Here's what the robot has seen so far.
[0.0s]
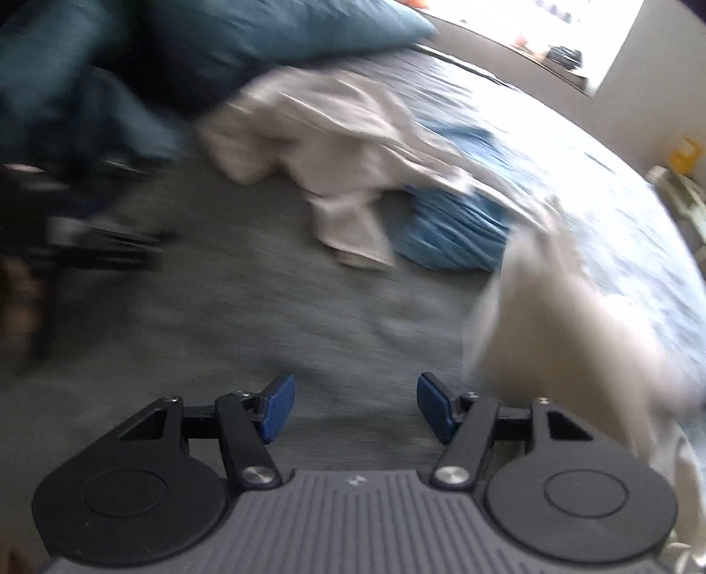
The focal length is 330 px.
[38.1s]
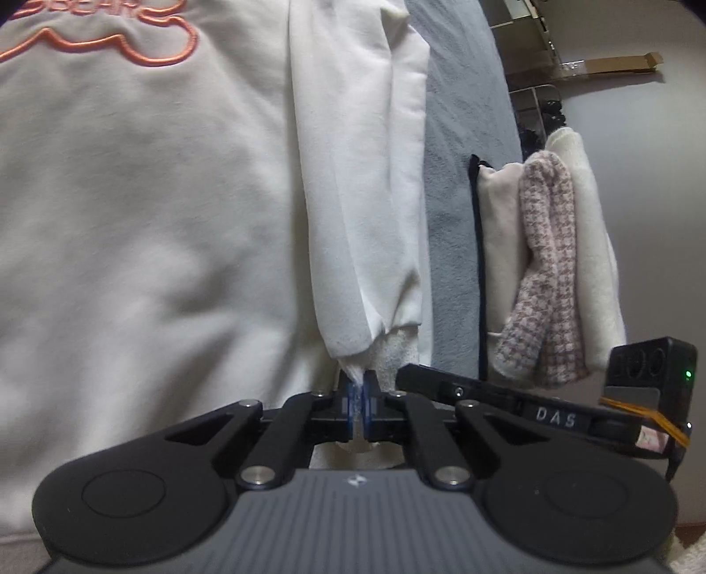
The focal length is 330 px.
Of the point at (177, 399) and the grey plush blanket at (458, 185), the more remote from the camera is the grey plush blanket at (458, 185).
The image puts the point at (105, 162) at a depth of 95 mm.
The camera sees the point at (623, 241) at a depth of 1163 mm.
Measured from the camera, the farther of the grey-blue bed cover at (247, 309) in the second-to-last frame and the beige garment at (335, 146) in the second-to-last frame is the beige garment.
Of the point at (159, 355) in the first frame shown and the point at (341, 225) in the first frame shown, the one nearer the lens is the point at (159, 355) in the first frame shown.
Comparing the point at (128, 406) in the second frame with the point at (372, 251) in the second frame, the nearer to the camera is the point at (128, 406) in the second frame.
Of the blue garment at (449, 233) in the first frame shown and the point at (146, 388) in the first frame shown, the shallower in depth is the point at (146, 388) in the first frame shown.
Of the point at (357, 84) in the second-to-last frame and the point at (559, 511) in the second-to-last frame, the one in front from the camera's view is the point at (559, 511) in the second-to-last frame.
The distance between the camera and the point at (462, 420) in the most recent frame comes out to 86 mm.
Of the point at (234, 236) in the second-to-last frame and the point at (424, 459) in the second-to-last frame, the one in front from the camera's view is the point at (424, 459) in the second-to-last frame.
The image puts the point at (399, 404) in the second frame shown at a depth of 102 mm.
